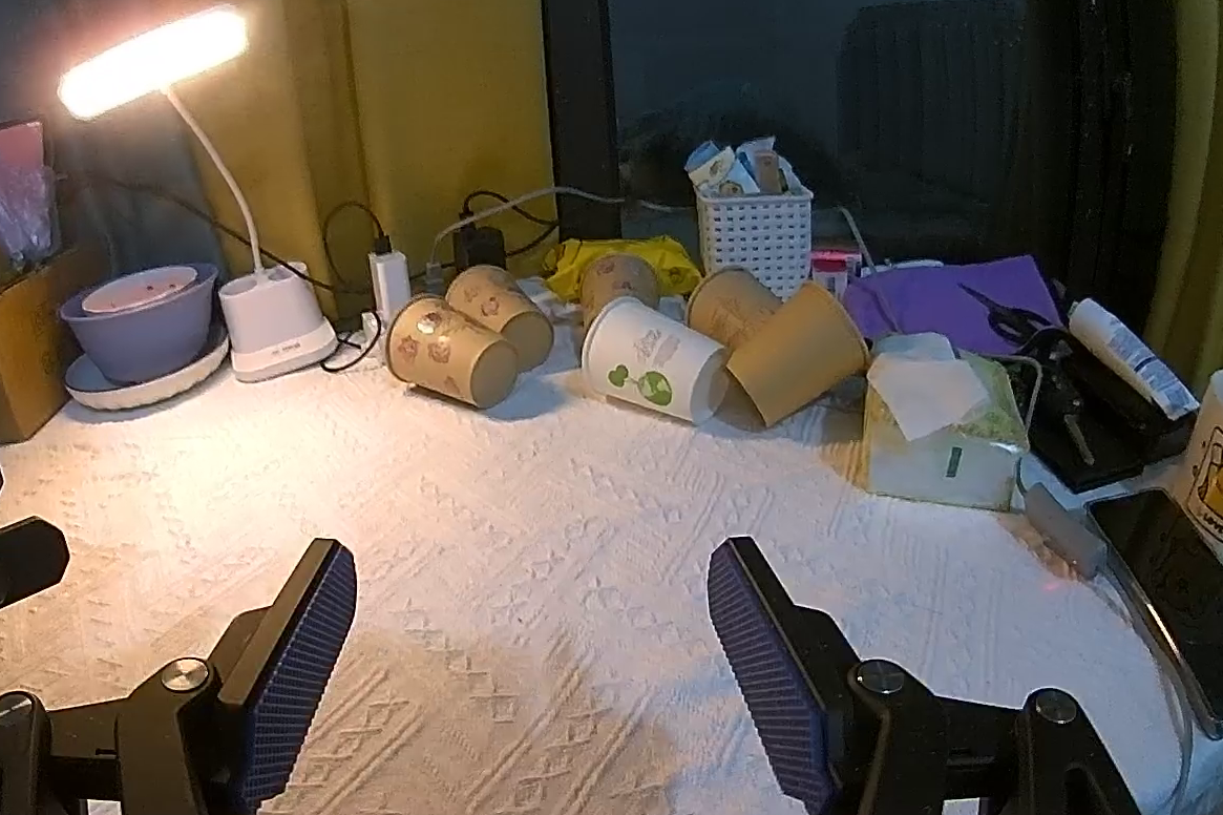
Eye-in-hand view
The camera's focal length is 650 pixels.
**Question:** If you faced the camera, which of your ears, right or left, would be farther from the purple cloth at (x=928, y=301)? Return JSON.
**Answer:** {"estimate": "right"}

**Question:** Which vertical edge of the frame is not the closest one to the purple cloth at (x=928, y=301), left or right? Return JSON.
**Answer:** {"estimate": "left"}

